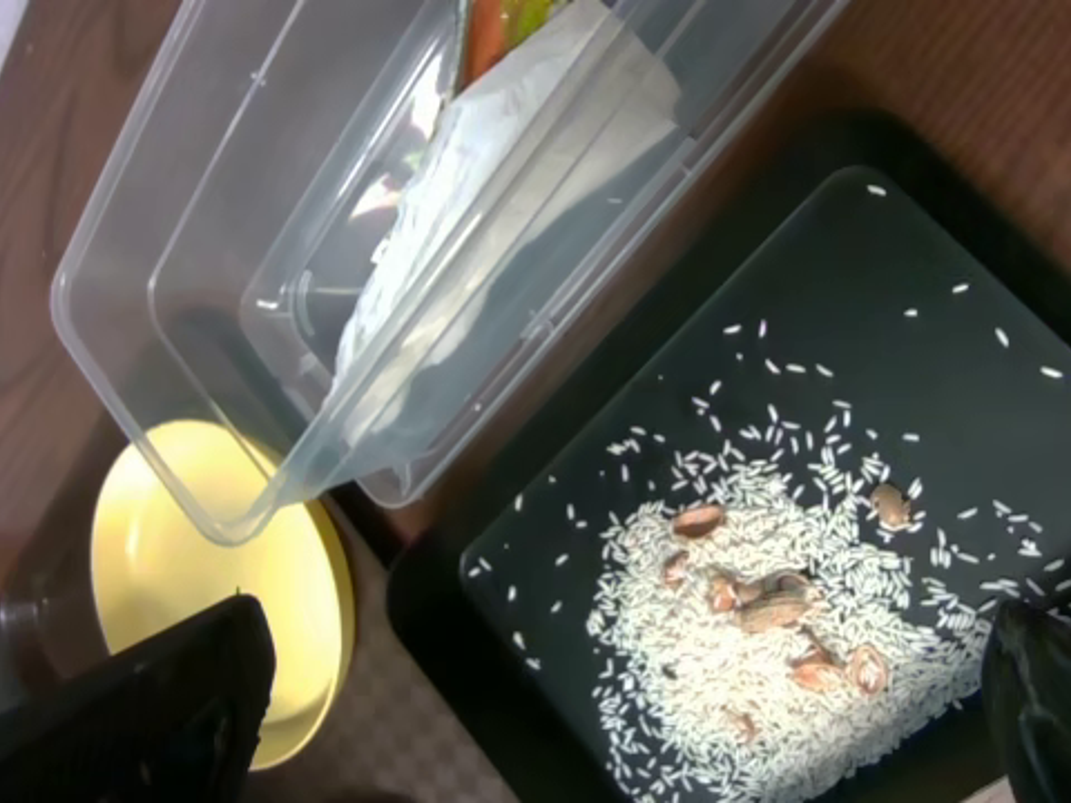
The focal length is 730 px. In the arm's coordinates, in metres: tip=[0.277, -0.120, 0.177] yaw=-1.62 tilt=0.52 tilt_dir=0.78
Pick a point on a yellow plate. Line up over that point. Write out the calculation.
Yellow plate: pixel (166, 572)
Going straight down, the gripper lands at: (815, 454)
Gap right in the picture ≈ -0.358 m
Gap up in the picture ≈ -0.094 m
Picture right, in the arm's axes = (cos(yaw), sin(yaw)) = (cos(-1.62), sin(-1.62)) = (-0.049, -0.999)
Picture up, in the arm's axes = (-sin(yaw), cos(yaw)) = (0.999, -0.049)
Move = gap right · picture right + gap up · picture up = -0.358 · (-0.049, -0.999) + (-0.094) · (0.999, -0.049) = (-0.076, 0.362) m
Goal = tip + move = (0.277, -0.120) + (-0.076, 0.362) = (0.201, 0.242) m
Length of the move = √((-0.076)² + 0.362²) = 0.370 m
Lined up before the move (within 0.02 m)? 0.370 ≥ 0.02, so no
